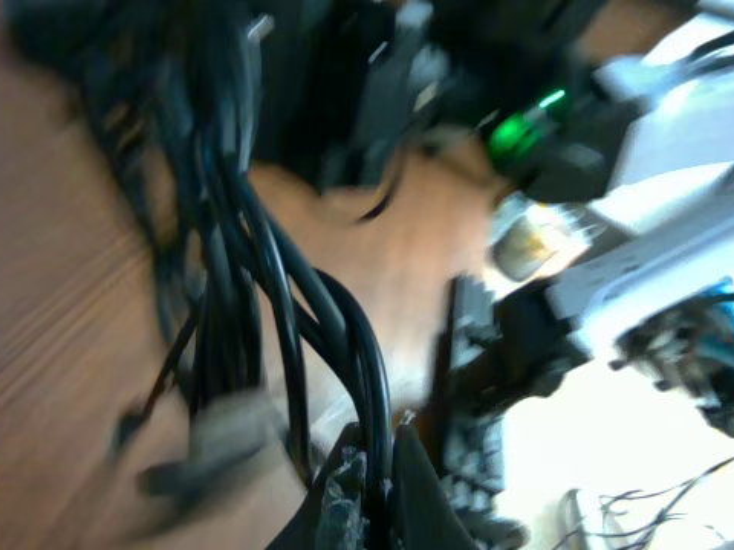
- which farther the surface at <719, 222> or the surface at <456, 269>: surface at <456, 269>
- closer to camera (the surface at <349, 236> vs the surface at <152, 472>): surface at <152, 472>
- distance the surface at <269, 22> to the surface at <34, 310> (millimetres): 328
